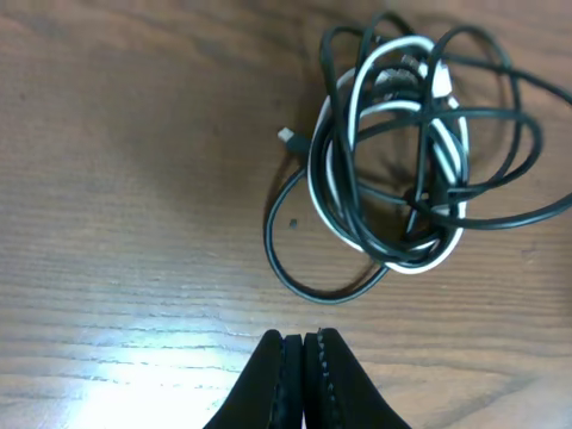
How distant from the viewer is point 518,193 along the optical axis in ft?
0.837

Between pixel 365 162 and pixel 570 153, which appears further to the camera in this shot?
pixel 570 153

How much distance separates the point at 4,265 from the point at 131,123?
0.094m

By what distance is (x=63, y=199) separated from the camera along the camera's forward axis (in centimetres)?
20.0

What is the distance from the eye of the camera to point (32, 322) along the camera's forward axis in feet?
0.641

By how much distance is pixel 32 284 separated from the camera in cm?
19.6

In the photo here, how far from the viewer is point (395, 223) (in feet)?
0.773

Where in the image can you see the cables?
[417,155]

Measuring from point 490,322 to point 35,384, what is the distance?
0.867 feet

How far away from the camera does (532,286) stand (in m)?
0.255

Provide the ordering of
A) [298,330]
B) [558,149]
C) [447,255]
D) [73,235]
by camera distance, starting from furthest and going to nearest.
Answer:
[558,149] > [447,255] > [298,330] > [73,235]

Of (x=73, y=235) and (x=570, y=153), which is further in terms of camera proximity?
(x=570, y=153)

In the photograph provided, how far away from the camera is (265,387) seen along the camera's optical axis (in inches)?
2.61

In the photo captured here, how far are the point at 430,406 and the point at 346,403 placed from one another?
0.700 feet

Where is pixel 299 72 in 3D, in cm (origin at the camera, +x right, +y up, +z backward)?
(0.8, 8.4, -22.7)

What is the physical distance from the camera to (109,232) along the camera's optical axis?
204 millimetres

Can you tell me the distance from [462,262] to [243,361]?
0.491 ft

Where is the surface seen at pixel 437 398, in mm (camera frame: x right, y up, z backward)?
(96, -116, -238)
